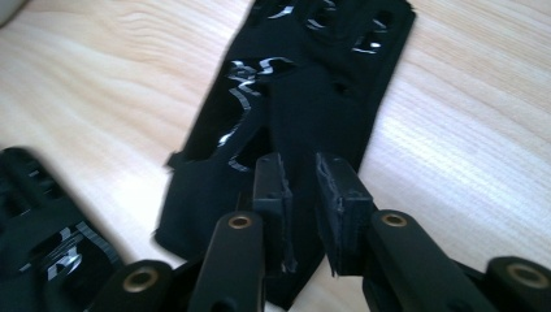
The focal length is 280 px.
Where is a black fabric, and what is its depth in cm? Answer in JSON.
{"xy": [293, 100], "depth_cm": 15.6}
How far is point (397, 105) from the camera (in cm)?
15.8
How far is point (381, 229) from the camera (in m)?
0.067
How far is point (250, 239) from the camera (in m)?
0.064
